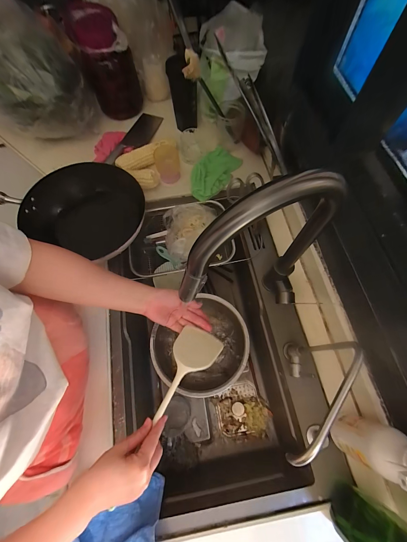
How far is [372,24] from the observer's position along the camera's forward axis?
0.404m

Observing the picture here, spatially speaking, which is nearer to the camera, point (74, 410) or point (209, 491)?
point (74, 410)

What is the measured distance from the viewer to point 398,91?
1.035 ft

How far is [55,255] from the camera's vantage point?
0.392m

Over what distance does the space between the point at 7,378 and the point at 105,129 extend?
0.815m

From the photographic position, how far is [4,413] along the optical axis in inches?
9.89

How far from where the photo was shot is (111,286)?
0.438 metres

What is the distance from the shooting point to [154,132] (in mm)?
833

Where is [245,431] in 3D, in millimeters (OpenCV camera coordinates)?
(116, 446, 648)

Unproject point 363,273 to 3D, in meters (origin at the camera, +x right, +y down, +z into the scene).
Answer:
(0.294, 0.004, 0.431)

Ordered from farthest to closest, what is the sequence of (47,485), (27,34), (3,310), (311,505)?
1. (27,34)
2. (311,505)
3. (47,485)
4. (3,310)

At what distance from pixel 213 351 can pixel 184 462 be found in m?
0.366

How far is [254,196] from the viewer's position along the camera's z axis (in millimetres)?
218

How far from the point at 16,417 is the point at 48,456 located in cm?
15.6

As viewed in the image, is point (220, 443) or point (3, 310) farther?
point (220, 443)

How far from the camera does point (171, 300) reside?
0.481 metres

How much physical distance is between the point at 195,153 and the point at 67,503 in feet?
2.641

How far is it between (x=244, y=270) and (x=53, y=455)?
0.682 meters

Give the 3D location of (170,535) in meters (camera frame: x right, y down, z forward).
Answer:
(-0.059, 0.475, 0.420)

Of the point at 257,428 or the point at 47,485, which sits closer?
the point at 47,485

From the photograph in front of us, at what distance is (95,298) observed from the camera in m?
0.430

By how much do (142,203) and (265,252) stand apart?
374 millimetres

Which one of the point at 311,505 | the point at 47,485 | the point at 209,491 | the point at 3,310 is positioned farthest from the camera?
the point at 209,491
